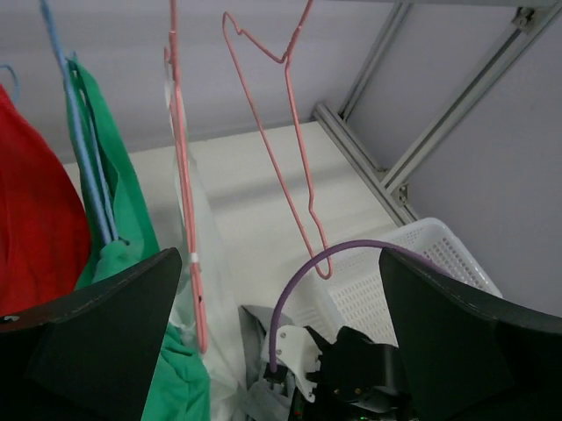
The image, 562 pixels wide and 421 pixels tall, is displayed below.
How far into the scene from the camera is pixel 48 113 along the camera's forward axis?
2.017 ft

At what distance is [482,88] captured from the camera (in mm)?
593

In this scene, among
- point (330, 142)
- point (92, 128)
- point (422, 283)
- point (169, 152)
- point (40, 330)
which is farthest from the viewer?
point (330, 142)

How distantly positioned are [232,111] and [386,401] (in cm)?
70.9

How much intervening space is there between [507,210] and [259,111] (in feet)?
1.99

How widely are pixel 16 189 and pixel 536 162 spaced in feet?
2.66

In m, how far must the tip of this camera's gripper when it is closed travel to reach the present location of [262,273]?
0.53

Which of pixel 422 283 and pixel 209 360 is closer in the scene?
pixel 422 283

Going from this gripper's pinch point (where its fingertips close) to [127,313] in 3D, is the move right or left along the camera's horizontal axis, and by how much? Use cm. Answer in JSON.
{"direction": "left", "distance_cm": 4.4}

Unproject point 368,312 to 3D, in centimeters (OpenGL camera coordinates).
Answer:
(16.9, -19.1, -67.8)

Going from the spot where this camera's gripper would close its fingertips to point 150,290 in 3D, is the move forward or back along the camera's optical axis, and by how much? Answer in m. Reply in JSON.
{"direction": "back", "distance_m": 0.031}

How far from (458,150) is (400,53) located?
0.28 meters

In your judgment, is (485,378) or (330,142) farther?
(330,142)

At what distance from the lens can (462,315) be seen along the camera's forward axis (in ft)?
0.27

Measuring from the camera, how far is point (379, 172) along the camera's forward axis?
2.834 ft

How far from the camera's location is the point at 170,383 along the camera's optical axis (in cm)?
42.9

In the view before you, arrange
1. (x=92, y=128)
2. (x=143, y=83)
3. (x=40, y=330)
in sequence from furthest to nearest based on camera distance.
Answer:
1. (x=143, y=83)
2. (x=92, y=128)
3. (x=40, y=330)

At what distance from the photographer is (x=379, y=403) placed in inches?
11.62

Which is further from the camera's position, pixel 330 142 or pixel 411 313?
pixel 330 142

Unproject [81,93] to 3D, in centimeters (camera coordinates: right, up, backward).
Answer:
(-21.9, 13.3, -37.1)

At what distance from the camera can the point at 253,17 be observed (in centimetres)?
65.3

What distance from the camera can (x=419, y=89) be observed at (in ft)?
2.68

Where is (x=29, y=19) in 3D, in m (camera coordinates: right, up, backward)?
(-0.363, 0.281, -0.490)

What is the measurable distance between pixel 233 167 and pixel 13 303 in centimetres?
50.3

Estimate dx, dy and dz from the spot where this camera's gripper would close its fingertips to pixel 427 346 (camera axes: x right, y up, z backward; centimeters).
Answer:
(4.5, -2.2, 4.6)

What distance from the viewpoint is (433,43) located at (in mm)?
759

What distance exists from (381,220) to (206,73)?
1.691 feet
